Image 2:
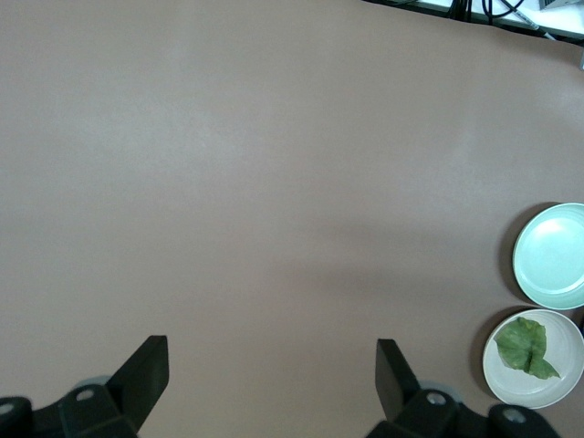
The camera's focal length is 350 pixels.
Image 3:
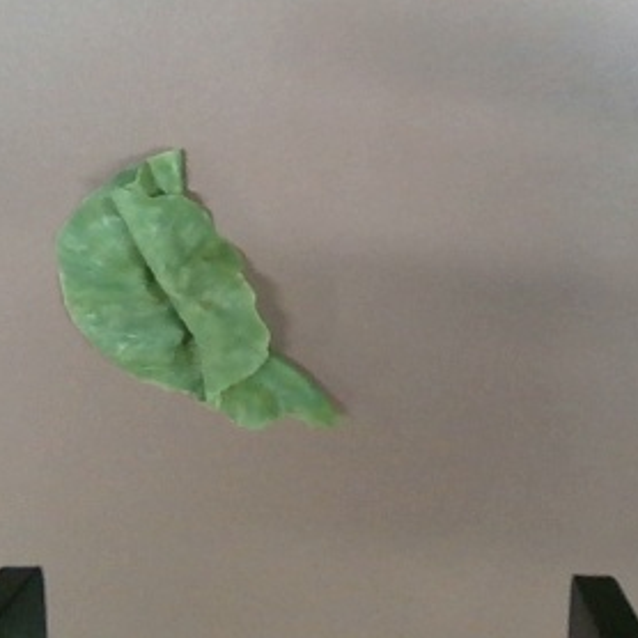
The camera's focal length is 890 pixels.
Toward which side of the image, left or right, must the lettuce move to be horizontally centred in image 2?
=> left
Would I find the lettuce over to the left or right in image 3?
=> left
